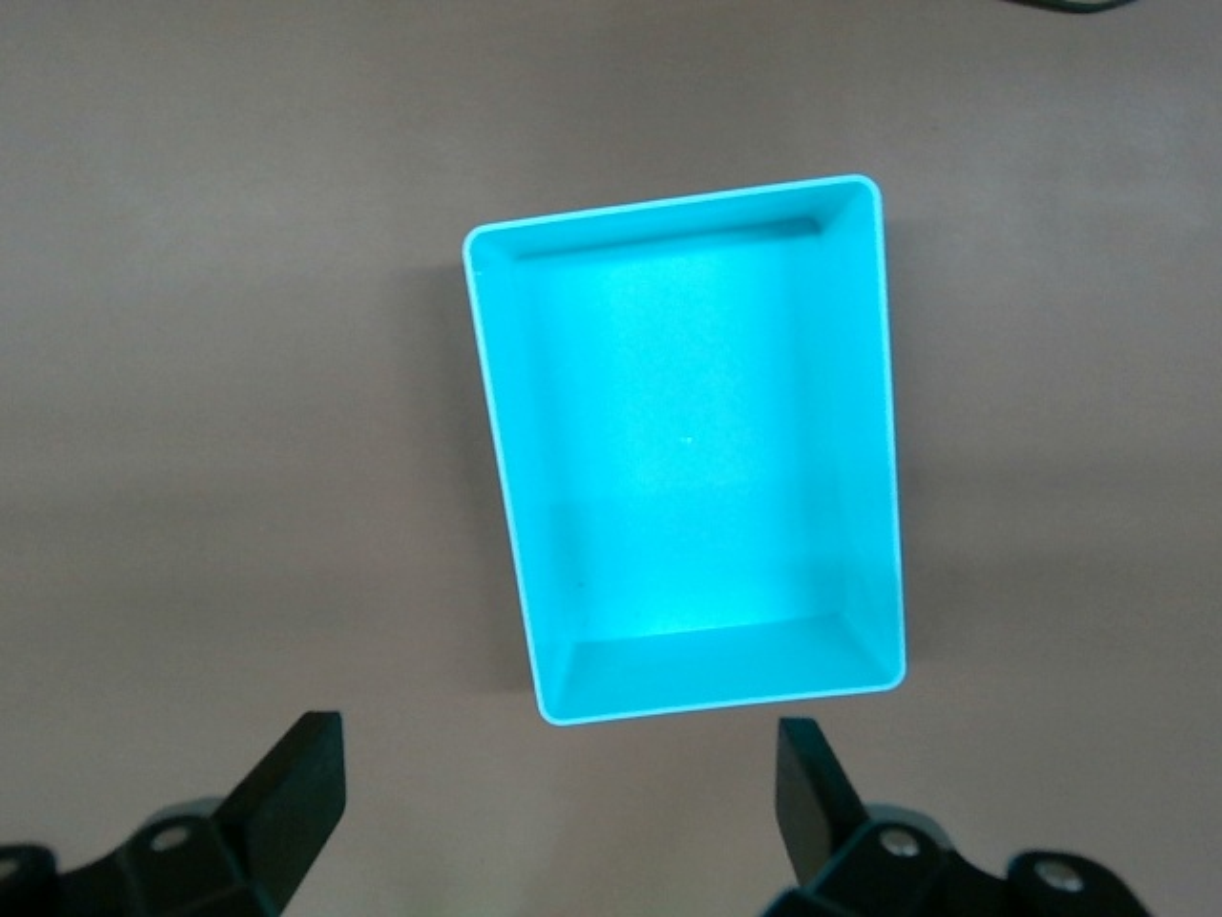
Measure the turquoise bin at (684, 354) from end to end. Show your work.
Real span ≈ 31.7 cm
Edges: (669, 199), (732, 703)
Apparent span = sqrt((732 - 669)^2 + (703 - 199)^2) = 508 px
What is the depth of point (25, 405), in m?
0.556
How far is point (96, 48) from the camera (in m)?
0.508
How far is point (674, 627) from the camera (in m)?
0.579
